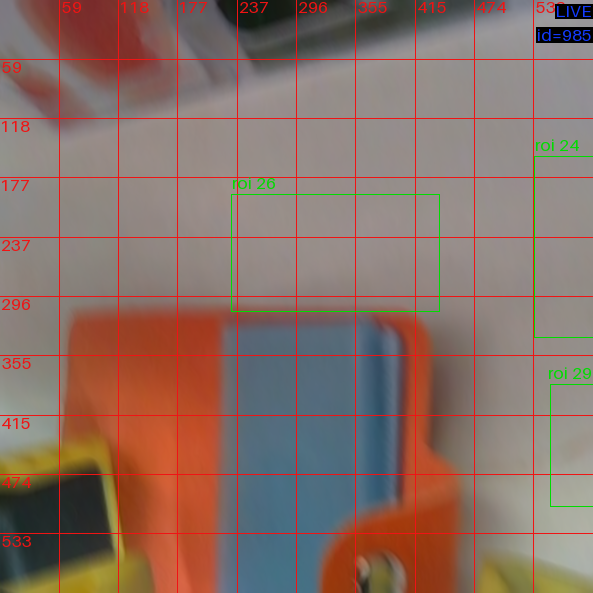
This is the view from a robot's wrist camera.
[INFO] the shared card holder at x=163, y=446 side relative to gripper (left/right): Left
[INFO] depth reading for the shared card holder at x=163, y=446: 189 mm
